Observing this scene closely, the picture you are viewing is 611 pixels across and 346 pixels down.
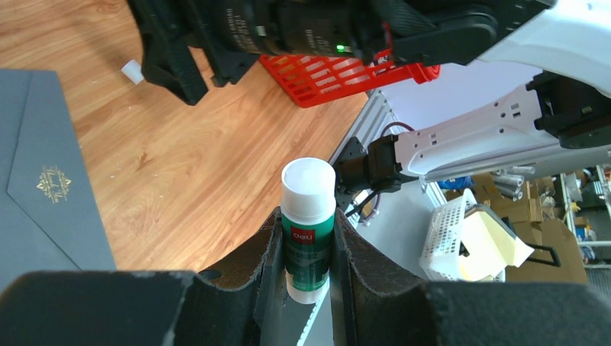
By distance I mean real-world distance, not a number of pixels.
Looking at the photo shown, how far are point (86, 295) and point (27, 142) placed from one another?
1.127 feet

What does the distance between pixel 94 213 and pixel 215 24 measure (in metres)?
0.224

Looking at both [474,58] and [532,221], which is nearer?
[474,58]

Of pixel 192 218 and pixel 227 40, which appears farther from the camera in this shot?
pixel 192 218

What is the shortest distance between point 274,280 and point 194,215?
31.9cm

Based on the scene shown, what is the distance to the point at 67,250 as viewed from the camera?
0.933 feet

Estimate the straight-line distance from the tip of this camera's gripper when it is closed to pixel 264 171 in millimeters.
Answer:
335

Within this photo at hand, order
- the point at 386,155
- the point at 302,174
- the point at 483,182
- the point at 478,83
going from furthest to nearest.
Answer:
the point at 483,182, the point at 478,83, the point at 386,155, the point at 302,174

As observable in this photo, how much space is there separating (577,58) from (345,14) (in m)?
0.171

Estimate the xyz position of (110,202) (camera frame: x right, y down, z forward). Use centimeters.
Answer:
(-20.7, 2.8, 31.9)

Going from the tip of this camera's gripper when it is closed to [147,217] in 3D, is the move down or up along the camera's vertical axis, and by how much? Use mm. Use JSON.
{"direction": "down", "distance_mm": 28}

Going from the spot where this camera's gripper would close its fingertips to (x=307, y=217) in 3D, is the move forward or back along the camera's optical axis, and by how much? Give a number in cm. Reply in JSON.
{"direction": "back", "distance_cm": 4.2}

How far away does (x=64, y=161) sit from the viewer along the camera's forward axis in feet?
0.971

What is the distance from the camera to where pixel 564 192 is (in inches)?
165.75

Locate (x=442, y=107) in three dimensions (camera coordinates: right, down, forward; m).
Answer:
(0.323, -0.167, 0.761)

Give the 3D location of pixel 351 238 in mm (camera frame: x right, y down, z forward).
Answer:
(13, 21, 103)

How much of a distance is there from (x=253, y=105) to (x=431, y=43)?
14.00 inches

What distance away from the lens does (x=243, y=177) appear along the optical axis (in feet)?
1.461

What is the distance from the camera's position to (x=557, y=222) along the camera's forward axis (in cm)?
285.5

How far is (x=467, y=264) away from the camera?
0.840m

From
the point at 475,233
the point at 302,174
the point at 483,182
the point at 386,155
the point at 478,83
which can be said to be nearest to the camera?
the point at 302,174

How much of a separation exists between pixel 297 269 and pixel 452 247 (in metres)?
0.674

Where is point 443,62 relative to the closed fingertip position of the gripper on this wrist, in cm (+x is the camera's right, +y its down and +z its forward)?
(8.0, -8.5, 3.4)

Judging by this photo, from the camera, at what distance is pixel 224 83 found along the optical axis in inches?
9.85

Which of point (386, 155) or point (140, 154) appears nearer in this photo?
point (140, 154)

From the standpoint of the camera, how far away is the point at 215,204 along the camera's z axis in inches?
16.00

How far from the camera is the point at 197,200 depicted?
389mm
